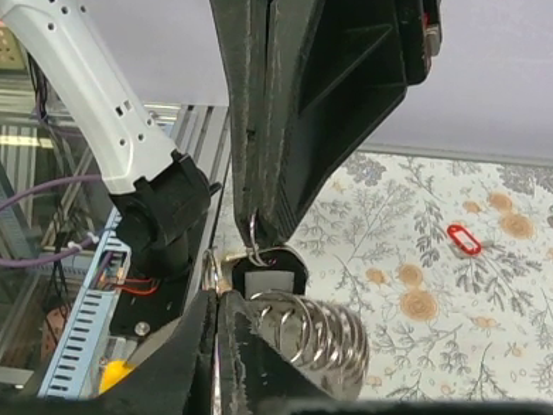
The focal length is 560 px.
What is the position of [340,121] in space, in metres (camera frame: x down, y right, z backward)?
(-0.028, 0.020, -0.182)

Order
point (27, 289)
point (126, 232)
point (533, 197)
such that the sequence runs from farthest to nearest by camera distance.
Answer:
point (533, 197), point (27, 289), point (126, 232)

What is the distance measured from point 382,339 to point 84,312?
31.4 cm

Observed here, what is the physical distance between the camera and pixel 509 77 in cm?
75.6

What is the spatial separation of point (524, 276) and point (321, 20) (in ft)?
1.804

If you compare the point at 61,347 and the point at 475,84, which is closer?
the point at 61,347

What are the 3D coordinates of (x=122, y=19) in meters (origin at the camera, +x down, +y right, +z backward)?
(-0.257, -0.211, -0.748)

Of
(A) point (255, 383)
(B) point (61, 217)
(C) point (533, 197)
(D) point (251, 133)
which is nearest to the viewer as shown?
(A) point (255, 383)

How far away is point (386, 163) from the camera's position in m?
0.761

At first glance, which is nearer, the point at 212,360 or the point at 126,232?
the point at 212,360

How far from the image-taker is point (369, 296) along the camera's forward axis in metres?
0.607

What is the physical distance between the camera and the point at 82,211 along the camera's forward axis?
0.674m

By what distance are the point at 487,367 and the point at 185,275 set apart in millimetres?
319

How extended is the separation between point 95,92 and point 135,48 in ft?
1.134

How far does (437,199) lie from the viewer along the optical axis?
717 mm

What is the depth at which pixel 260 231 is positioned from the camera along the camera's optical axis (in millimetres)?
153

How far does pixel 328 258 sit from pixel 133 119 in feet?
0.912

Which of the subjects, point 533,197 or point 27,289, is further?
point 533,197

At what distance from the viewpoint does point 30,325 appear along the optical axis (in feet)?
1.832

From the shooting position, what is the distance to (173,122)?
0.799 meters

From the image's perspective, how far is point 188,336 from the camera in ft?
0.343

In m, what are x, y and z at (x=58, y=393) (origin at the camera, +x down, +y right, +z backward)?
(0.178, -0.210, -0.507)

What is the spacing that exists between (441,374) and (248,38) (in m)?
0.476
